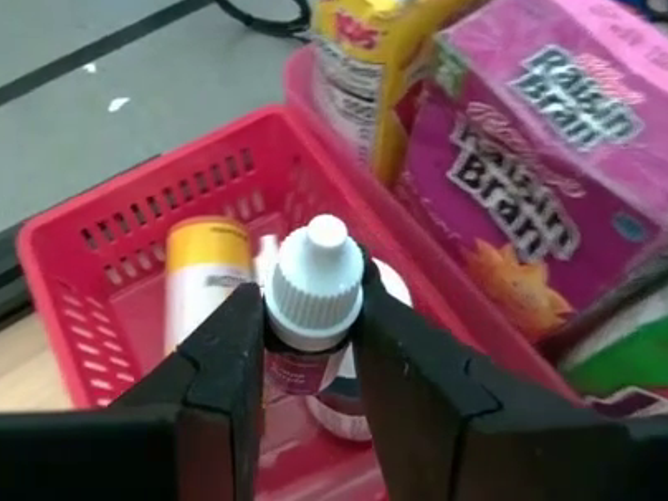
Q: Which side of the image is free of the yellow cap at (200, 255), left or right?
A: left B: right
A: B
Q: In a depth map where nearer surfaces are rendered brighter, which of the yellow cap at (200, 255) or the tiny bottle at (313, 295) would appear darker?
A: the yellow cap B: the tiny bottle
A: A
Q: Making a collage where they overlap and the real depth order is kept, which of the tiny bottle at (313, 295) or the yellow cap at (200, 255) goes in front?
A: the tiny bottle B: the yellow cap
A: A
Q: Looking from the camera, should the label 'the tiny bottle at (313, 295) is on the left of the yellow cap at (200, 255)' be rejected?
A: no B: yes
A: B
